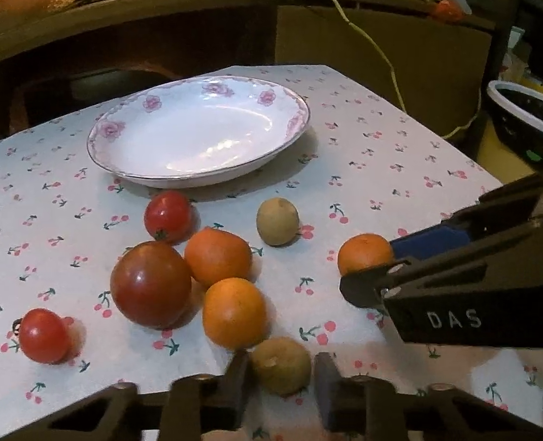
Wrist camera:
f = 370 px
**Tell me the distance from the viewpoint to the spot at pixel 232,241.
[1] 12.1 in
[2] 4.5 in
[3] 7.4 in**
[3]

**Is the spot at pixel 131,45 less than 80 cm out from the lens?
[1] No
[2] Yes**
[2]

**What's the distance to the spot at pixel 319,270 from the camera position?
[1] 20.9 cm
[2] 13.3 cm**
[1]

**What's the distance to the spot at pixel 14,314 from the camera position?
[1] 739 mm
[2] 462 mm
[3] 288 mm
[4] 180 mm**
[4]

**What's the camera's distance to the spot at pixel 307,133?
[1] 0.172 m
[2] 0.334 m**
[2]

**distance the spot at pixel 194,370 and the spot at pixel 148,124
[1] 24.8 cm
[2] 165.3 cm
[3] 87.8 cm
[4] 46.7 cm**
[1]

